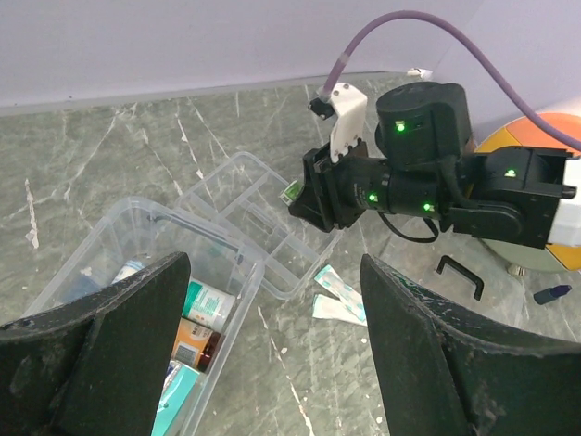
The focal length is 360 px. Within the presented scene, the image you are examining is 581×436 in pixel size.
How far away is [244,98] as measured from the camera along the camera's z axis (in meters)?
0.664

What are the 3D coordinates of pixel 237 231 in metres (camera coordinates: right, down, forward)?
(-0.075, 0.019, 0.518)

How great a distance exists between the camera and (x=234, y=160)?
58.3 centimetres

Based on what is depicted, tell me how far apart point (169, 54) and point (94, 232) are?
0.365m

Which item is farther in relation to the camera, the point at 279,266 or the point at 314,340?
the point at 279,266

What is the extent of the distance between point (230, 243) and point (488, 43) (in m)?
0.754

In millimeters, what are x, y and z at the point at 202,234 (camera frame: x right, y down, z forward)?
(-91, 17, 376)

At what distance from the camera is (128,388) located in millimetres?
100

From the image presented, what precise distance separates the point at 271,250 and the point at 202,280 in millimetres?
107

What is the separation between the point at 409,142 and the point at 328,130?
0.386 metres

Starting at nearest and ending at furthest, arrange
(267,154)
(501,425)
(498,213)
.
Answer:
(501,425)
(498,213)
(267,154)

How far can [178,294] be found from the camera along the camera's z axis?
0.142 meters

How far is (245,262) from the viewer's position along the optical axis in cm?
38.6

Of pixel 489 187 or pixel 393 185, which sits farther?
pixel 393 185

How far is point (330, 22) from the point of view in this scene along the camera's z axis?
66.3cm

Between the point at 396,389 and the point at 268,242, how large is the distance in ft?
1.379

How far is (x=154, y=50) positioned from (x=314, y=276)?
0.426m

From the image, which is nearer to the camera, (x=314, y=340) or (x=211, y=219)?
(x=314, y=340)

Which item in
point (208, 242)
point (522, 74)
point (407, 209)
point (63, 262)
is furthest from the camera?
point (522, 74)

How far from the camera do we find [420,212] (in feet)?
1.143

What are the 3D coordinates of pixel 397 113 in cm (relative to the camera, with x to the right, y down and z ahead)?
(8.9, -8.6, 29.9)

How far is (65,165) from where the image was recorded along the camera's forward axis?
19.57 inches

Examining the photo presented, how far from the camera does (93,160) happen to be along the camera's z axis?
0.513 meters
